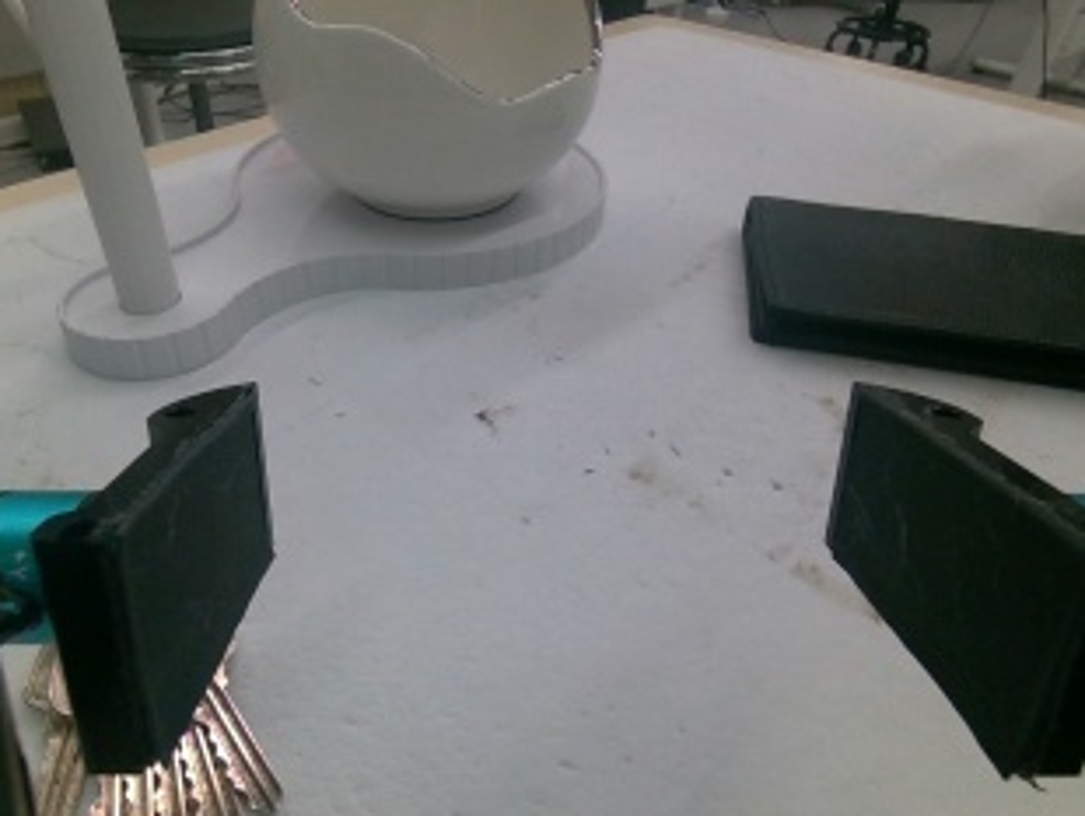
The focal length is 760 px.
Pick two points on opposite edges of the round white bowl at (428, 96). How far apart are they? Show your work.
Physical size: about 12.0 cm
Edge pixels: (267, 108), (589, 108)
Size in pixels = 589 - 267 = 322 px
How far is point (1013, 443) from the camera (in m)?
0.237
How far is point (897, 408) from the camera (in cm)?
9.4
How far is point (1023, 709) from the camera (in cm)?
7.2
